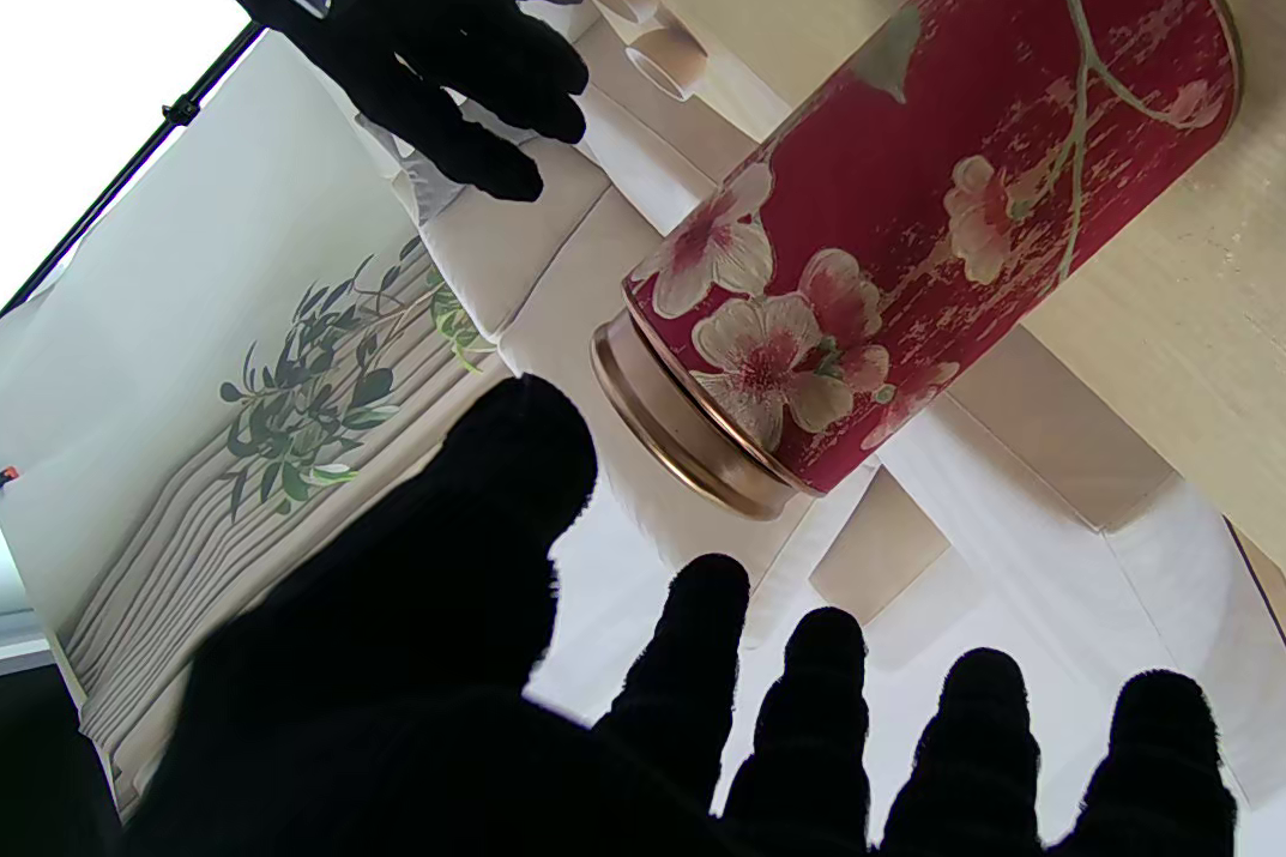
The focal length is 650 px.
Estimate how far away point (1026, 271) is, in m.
0.190
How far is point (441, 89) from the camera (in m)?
0.233
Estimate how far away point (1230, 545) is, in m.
0.571
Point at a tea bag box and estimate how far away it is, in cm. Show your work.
Location: (907, 223)
Edge pixels: (814, 91), (1020, 318)
Span in pixels = sqrt((1020 - 814)**2 + (318 - 91)**2) = 307 px
Real span ~ 9.2 cm
Depth = focal length * real span / span in pixels = 650 * 9.2 / 307 = 19.5 cm
